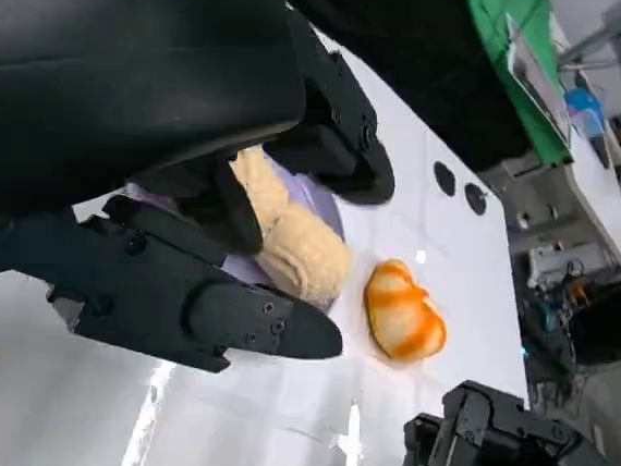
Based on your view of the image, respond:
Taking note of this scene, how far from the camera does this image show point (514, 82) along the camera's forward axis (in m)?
0.824

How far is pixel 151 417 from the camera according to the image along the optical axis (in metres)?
0.252

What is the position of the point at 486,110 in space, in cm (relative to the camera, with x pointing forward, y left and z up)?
(88.7, -36.7, 25.7)

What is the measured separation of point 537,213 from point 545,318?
3.824 ft

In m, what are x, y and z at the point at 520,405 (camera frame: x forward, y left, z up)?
(0.201, -0.099, -0.082)

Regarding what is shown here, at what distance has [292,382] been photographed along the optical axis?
0.329m

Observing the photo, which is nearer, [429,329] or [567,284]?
[429,329]

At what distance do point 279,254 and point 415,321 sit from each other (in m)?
0.162

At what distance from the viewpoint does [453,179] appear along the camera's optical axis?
0.659 metres

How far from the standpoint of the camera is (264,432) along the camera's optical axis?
0.974 ft

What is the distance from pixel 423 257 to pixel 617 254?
0.700 metres

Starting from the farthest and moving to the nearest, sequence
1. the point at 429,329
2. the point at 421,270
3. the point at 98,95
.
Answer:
the point at 421,270, the point at 429,329, the point at 98,95

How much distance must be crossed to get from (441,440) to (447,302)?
0.348 metres

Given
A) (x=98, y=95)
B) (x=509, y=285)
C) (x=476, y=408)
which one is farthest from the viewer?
(x=509, y=285)

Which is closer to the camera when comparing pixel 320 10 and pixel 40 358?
pixel 40 358

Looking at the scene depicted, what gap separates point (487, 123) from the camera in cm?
90.7

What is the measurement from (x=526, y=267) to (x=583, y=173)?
83.6cm

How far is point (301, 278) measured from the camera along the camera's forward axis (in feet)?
1.020

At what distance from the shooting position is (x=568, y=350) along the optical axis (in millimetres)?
1036

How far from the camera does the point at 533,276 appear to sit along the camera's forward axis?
5.550 ft

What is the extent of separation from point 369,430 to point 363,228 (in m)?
0.199

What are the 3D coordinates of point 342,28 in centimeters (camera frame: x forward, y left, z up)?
(83.9, -6.3, 40.4)

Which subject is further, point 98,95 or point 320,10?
point 320,10
